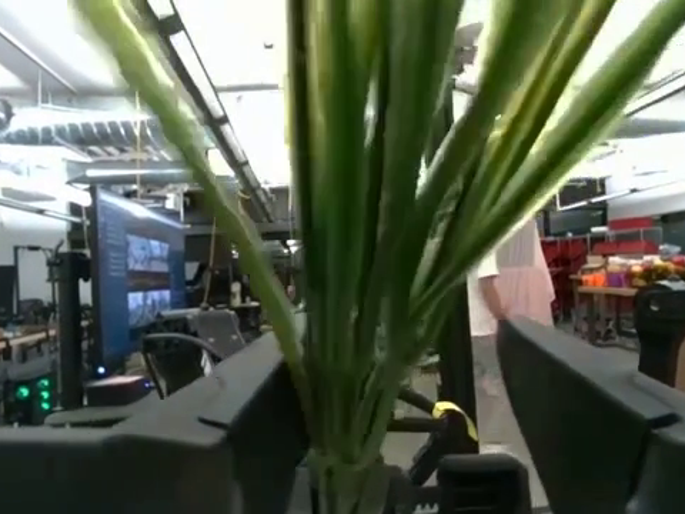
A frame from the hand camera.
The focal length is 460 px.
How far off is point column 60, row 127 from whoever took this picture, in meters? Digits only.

4.09

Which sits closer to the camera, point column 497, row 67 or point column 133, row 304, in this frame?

point column 497, row 67

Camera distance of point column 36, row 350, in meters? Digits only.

4.16

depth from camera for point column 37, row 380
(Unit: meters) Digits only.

3.88

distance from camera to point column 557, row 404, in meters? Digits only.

0.08

